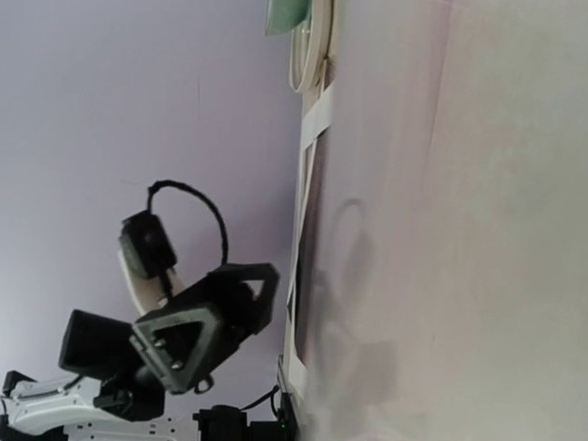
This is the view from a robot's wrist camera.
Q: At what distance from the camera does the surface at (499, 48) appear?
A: 22.0 cm or so.
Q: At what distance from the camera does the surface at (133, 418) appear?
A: 47.2 cm or so.
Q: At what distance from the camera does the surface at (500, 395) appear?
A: 20.6 cm or so.
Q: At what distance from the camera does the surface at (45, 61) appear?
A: 75.6 cm or so.
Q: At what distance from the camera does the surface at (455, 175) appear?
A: 26.4 cm or so.
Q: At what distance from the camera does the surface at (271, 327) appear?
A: 90.2 cm or so.
